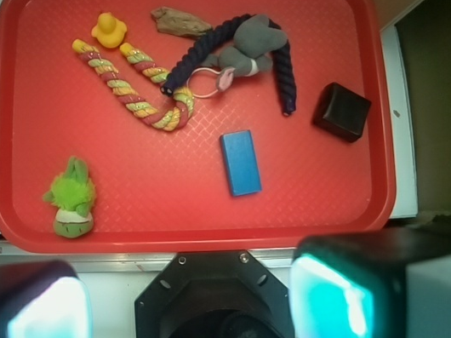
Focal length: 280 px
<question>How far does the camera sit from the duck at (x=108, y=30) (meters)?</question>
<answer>Roughly 0.277 m.</answer>
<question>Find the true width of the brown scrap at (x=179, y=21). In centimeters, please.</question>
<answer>Roughly 2.6 cm.</answer>
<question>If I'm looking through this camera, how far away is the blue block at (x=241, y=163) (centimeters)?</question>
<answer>Roughly 28.0 cm.</answer>
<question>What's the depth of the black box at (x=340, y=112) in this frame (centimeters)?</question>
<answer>Roughly 27.8 cm.</answer>
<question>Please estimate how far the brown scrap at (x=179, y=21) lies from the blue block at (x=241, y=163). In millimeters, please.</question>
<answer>Roughly 159 mm.</answer>
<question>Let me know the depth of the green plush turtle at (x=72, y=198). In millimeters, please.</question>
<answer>Roughly 265 mm.</answer>
